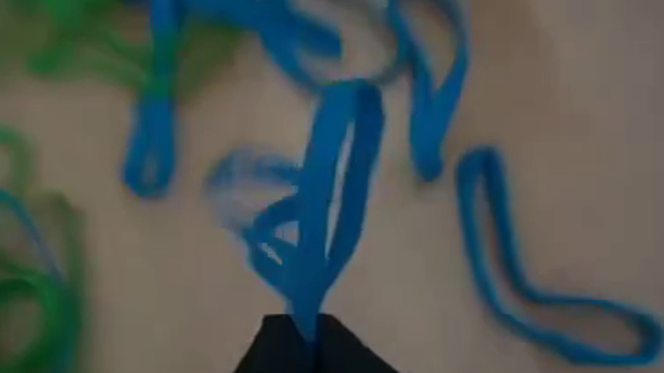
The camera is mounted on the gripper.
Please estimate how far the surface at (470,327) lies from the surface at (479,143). Best guess: 55 mm.
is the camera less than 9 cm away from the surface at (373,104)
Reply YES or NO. NO.
